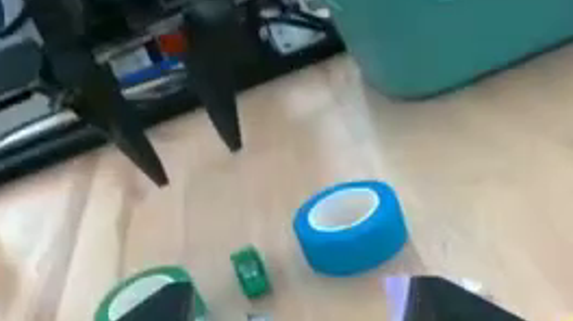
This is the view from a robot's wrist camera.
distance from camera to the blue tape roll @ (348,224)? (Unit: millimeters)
Around 427 mm.
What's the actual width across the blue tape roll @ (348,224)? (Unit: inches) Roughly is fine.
Around 2 in.
